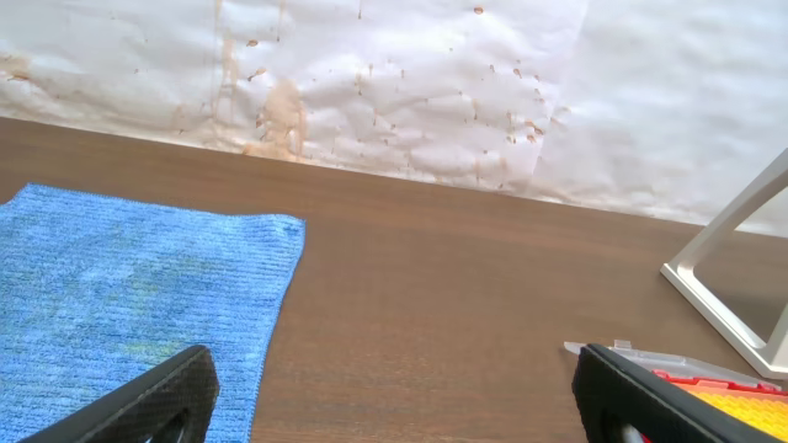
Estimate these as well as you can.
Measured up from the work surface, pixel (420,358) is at 0.0 cm.
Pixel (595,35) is 24.6 cm above the work surface.
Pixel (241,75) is 11.1 cm above the work surface.
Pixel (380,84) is 13.1 cm above the work surface.
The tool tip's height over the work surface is 17.0 cm.
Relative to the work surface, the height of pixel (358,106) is 9.6 cm.
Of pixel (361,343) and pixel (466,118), pixel (361,343) is lower.
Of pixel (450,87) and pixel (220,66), pixel (220,66) is lower.
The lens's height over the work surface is 24.8 cm.
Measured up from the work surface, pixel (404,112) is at 9.9 cm.
